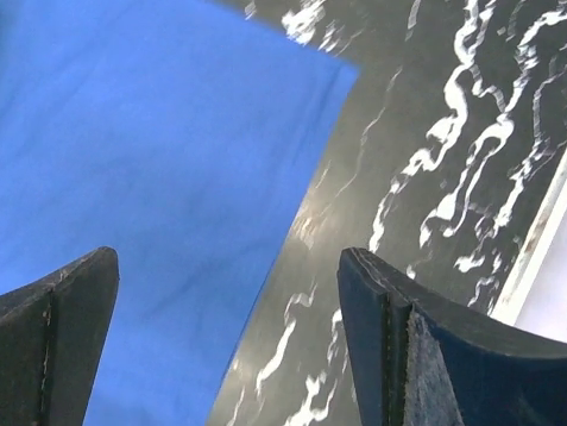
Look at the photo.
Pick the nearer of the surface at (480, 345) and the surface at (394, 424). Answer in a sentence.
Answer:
From the camera's viewpoint, the closer of the surface at (480, 345) and the surface at (394, 424) is the surface at (480, 345).
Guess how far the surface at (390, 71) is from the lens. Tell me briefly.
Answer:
The depth at the surface at (390, 71) is 0.368 metres.
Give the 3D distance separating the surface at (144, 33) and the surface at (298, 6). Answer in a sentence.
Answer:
The distance of the surface at (144, 33) from the surface at (298, 6) is about 0.119 metres.
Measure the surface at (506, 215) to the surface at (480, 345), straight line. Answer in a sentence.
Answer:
The Euclidean distance from the surface at (506, 215) to the surface at (480, 345) measures 0.353 metres.
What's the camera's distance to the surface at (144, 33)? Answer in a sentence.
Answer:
Relative to the camera, the surface at (144, 33) sits at a depth of 0.339 metres.
